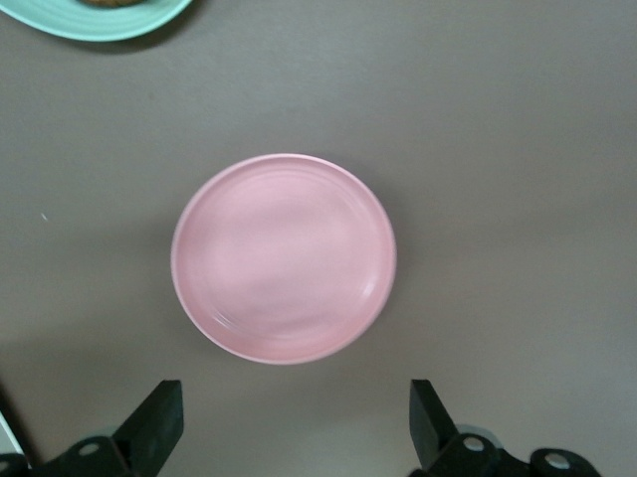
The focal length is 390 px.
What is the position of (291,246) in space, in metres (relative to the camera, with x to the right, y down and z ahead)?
(-0.029, 0.004, 0.364)

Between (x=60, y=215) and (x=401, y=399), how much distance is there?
1.275ft

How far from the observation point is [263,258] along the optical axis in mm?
363

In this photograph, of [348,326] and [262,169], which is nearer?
[262,169]

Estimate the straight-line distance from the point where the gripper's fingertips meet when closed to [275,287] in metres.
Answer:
0.21

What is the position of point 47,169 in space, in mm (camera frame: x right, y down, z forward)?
(-228, -61, 317)

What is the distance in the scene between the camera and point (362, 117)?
1.128 feet

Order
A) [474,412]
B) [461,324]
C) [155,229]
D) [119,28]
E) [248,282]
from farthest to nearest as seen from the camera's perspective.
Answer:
[474,412], [461,324], [248,282], [155,229], [119,28]

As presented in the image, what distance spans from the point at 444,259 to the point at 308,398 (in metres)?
0.21

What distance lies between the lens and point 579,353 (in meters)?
0.45

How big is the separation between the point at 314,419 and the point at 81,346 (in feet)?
0.81

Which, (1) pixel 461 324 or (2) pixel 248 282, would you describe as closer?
(2) pixel 248 282

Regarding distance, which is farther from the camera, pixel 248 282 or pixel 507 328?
pixel 507 328

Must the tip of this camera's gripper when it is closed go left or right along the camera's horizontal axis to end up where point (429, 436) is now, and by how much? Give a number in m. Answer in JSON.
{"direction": "right", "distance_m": 0.044}

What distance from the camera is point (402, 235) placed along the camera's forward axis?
38.1 cm

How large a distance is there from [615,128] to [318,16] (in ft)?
1.02

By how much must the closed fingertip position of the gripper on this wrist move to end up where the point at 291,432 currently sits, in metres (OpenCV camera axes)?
(-0.023, 0.148, 0.261)

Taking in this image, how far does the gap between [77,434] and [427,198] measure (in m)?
0.42

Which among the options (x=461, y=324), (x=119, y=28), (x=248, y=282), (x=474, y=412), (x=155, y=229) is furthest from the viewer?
(x=474, y=412)

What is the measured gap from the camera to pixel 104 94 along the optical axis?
1.012 feet

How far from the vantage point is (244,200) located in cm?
34.5

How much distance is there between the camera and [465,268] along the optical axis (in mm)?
401

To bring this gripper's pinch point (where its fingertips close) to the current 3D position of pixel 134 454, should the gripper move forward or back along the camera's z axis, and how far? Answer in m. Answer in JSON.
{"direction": "back", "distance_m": 0.050}

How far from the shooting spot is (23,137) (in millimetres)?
308

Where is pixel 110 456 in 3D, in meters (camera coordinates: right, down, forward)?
(-0.055, 0.056, 0.101)

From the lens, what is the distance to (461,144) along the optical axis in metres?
0.36

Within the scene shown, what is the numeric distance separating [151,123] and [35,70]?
9.1cm
